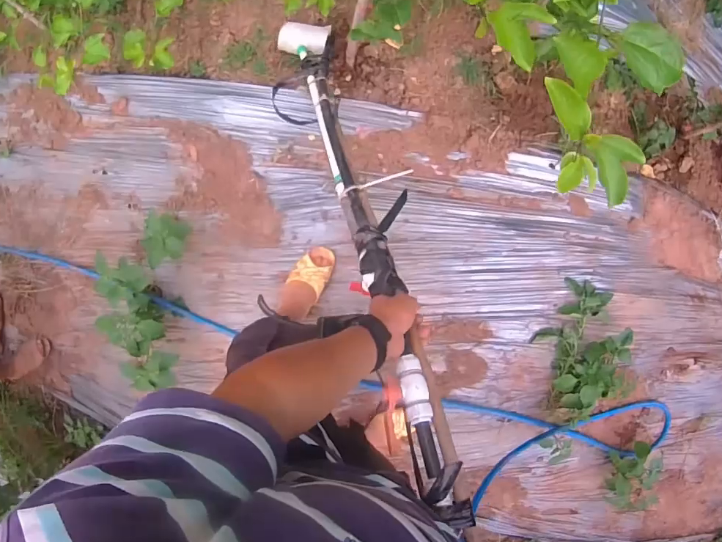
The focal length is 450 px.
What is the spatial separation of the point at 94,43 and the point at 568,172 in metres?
0.869

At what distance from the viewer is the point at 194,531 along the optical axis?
0.168m

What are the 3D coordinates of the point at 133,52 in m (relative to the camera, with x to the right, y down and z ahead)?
(-0.473, -0.463, 0.786)

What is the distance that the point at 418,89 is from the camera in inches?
46.15

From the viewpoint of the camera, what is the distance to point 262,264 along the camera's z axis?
4.053 feet

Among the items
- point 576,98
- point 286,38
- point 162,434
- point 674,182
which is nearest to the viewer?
point 162,434

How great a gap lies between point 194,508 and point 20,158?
160.8 centimetres

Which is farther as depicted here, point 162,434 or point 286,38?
point 286,38

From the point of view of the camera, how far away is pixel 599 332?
1.151 meters

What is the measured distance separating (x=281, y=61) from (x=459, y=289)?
807 millimetres

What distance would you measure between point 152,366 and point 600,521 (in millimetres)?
1580

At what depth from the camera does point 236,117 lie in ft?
3.884

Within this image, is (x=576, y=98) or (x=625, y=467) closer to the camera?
(x=576, y=98)

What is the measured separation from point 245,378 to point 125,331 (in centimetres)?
87.7

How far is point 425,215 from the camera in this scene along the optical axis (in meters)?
1.236

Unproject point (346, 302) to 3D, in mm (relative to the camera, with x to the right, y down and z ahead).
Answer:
(-39, 83, 1209)

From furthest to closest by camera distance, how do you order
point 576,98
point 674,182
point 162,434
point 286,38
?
point 674,182
point 286,38
point 576,98
point 162,434

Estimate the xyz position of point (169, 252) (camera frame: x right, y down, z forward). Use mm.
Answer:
(-523, -49, 1161)

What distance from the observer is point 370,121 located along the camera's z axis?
118.7 centimetres

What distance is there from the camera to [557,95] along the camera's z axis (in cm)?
34.2

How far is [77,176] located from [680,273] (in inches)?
79.22

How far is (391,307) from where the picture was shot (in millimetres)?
625

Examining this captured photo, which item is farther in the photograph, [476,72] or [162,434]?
[476,72]
